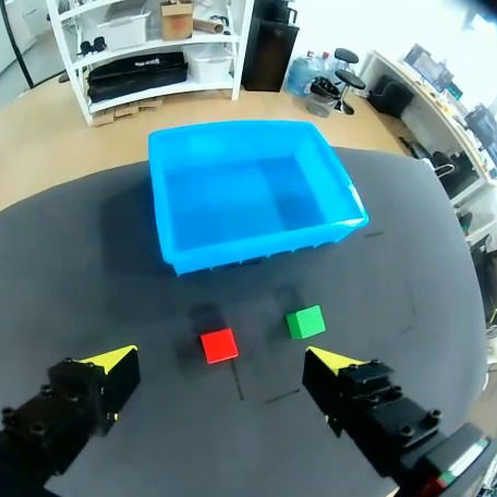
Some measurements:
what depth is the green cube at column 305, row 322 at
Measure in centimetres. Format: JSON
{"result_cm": 22.3}
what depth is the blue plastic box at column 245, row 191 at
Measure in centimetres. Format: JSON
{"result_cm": 29.3}
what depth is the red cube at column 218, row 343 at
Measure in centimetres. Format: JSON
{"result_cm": 21.1}
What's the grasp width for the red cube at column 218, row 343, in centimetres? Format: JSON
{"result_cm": 3.0}
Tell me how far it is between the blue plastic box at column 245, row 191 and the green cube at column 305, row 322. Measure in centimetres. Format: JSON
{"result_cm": 18.2}
